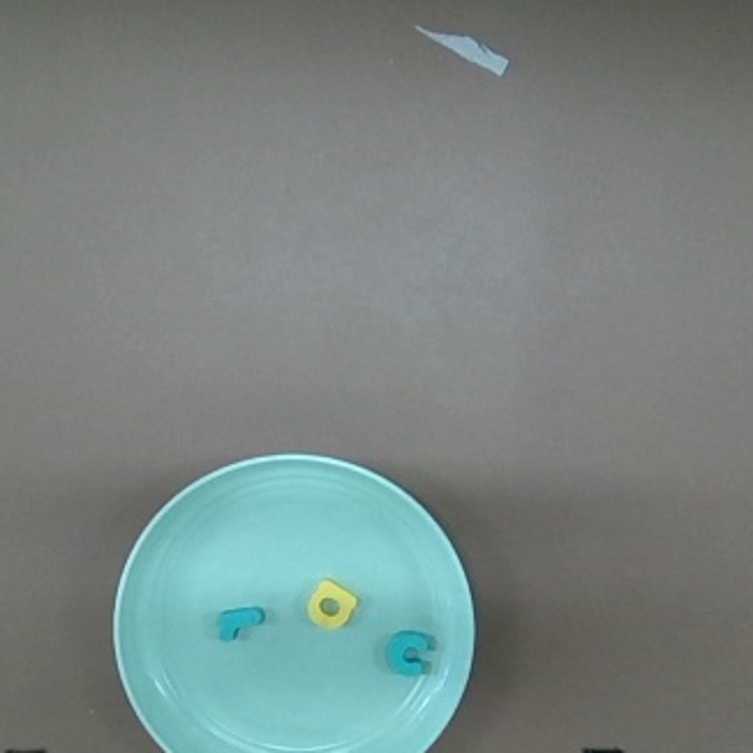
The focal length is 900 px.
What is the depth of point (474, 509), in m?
0.510
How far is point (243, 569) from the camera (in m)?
0.510
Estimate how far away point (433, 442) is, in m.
0.507
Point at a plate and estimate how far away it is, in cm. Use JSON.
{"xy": [303, 707], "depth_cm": 51.5}
